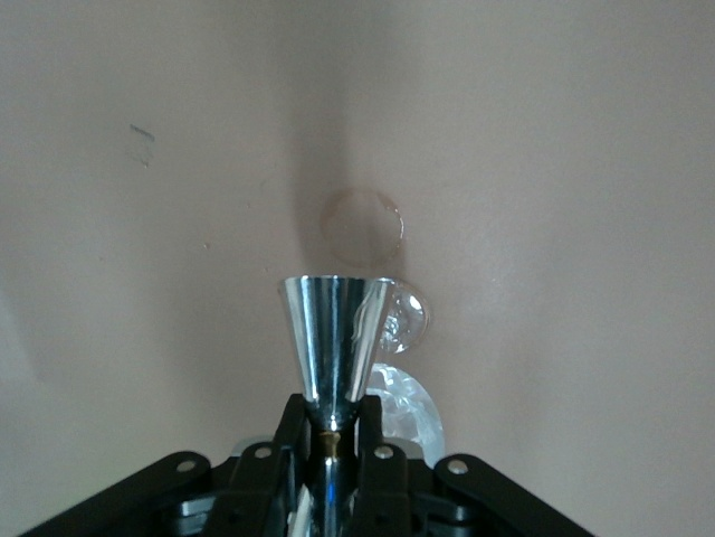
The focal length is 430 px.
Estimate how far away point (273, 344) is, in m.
0.384
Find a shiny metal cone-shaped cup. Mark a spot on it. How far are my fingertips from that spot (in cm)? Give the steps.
Where the fingertips would meet: pixel (333, 437), depth ≈ 16.4 cm
Shiny metal cone-shaped cup: pixel (336, 312), depth ≈ 13.5 cm
Ahead = object depth - fingertip depth = 13.5 - 16.4 = -2.9 cm
Right of the fingertips ≈ 0.3 cm
Down from the fingertips ≈ -5.0 cm
Total distance = sqrt(ahead^2 + right^2 + down^2) = sqrt((-2.9)^2 + 0.3^2 + (-5.0)^2) = 5.8 cm
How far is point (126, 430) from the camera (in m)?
0.447
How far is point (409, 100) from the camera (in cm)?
29.4
